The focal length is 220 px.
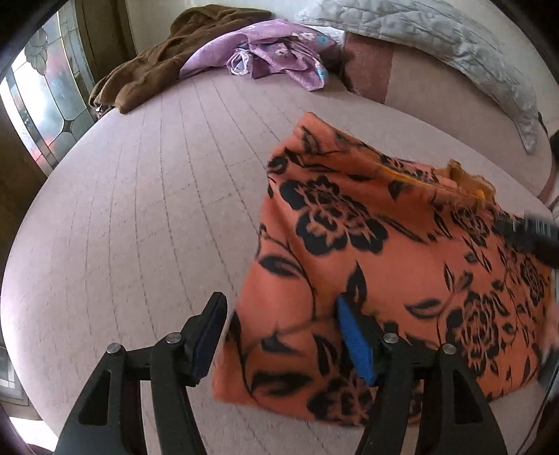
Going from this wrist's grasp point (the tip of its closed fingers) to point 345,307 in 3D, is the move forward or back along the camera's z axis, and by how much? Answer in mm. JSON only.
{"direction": "back", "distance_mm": 27}

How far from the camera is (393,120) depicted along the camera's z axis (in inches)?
11.56

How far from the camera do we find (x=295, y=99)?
0.963 ft

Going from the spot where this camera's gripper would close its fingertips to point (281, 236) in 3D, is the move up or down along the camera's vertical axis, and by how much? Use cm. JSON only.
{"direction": "up", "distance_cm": 3.7}

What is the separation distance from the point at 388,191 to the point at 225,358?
16.7cm

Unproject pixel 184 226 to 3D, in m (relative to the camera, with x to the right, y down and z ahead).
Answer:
(-0.082, -0.012, 0.174)

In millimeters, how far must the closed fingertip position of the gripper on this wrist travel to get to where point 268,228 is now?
45

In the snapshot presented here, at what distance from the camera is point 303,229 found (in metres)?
0.138

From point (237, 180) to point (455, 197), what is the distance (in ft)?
0.704

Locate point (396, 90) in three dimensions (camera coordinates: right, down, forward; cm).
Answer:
(25.2, -31.9, 32.2)

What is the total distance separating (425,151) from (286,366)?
34.1cm

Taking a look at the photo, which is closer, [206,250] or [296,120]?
[206,250]

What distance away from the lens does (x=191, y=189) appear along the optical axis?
19.4cm

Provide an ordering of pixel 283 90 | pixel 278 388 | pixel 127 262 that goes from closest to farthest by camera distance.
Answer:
pixel 278 388, pixel 127 262, pixel 283 90

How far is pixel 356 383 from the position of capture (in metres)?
0.096

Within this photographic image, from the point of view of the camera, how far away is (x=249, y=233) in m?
0.172

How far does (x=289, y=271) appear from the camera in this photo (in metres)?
0.123

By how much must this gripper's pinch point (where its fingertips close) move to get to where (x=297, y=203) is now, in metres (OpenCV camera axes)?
(0.013, -0.060, 0.017)

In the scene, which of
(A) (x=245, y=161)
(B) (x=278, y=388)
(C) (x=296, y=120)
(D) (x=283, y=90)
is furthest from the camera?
(D) (x=283, y=90)

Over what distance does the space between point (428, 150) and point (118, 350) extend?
0.408m

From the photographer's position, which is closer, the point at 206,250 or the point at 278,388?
the point at 278,388

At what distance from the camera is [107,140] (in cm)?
25.8

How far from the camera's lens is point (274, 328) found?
0.353 feet

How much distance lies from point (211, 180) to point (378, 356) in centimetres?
19.9

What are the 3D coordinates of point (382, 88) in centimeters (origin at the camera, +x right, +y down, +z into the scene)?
(22.2, -32.3, 33.3)

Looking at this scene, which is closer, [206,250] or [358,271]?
[358,271]

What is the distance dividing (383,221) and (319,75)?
30.8 centimetres
